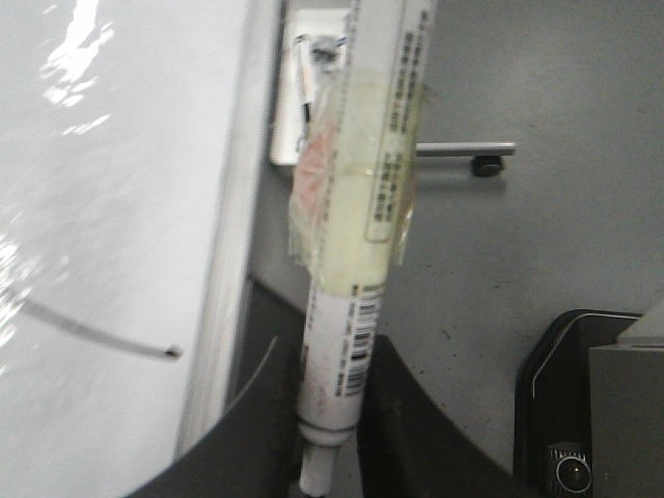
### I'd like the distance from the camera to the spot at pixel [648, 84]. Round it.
about 46 in

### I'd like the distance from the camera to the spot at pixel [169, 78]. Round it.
about 11 in

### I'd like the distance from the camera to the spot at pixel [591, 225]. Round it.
about 42 in

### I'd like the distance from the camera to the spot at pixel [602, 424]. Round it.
about 29 in

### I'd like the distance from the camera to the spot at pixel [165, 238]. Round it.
about 10 in

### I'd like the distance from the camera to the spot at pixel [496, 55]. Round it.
about 50 in

